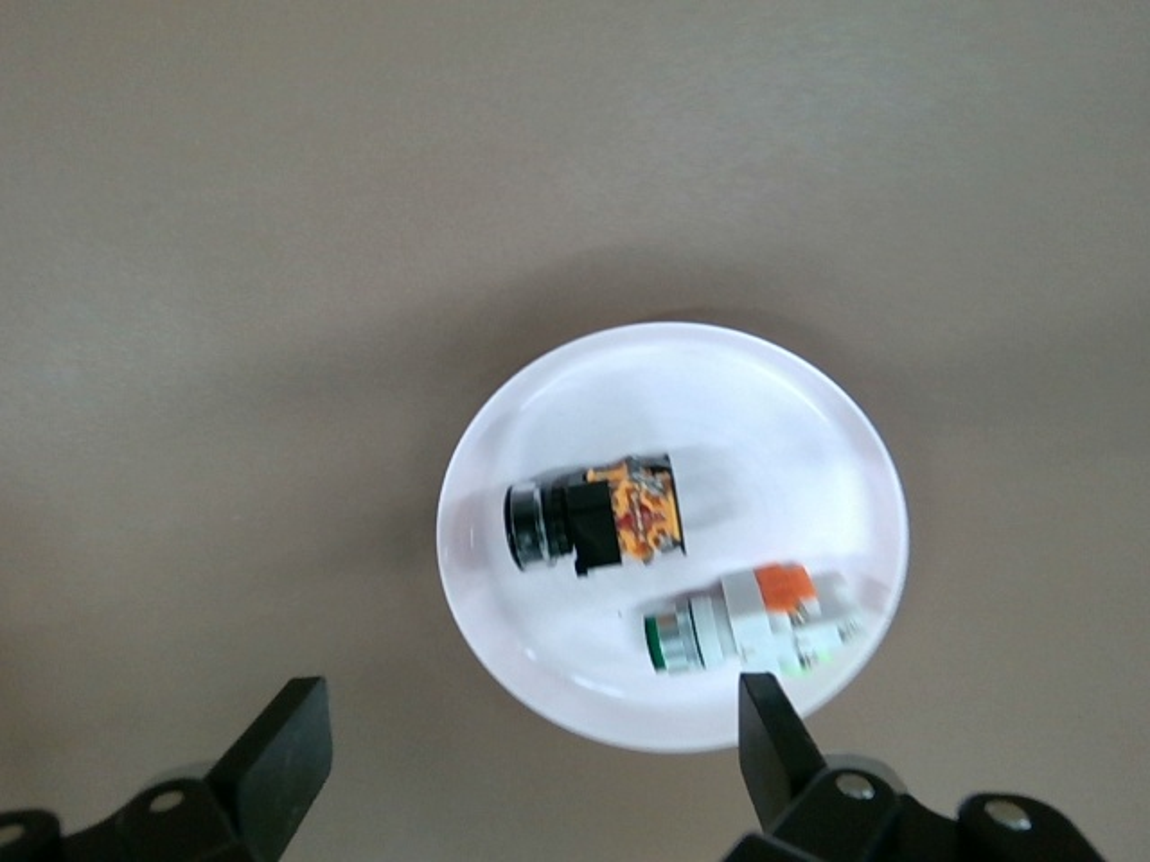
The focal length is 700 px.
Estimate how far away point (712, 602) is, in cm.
28.0
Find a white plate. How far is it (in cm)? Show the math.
Position in the image: (784, 471)
Opposite edges: (437, 537), (906, 537)
Apparent size = 906 − 437 = 469 px
Real size ≈ 18.7 cm
Depth = focal length × real size / apparent size = 700 × 18.7 / 469 = 27.9 cm
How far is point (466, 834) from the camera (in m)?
0.347
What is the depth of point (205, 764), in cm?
34.7
